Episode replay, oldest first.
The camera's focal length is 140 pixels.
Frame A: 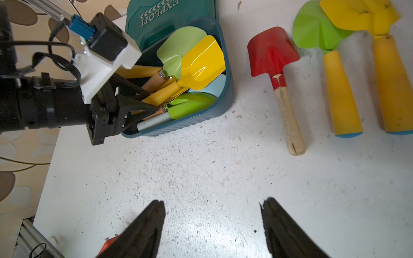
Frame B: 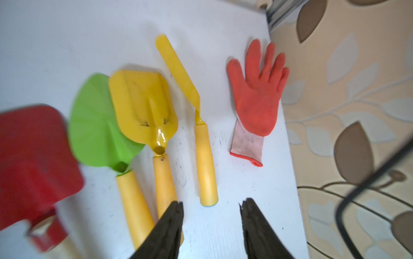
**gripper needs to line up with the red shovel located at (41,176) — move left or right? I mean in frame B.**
left

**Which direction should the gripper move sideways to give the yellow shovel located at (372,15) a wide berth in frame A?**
left

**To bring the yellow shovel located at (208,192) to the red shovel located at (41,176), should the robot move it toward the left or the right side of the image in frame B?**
left

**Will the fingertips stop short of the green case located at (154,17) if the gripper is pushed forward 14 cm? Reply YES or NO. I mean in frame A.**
YES

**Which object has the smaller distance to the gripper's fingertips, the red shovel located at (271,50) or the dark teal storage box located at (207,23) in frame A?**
the red shovel

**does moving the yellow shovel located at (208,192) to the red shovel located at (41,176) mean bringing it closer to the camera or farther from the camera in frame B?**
closer

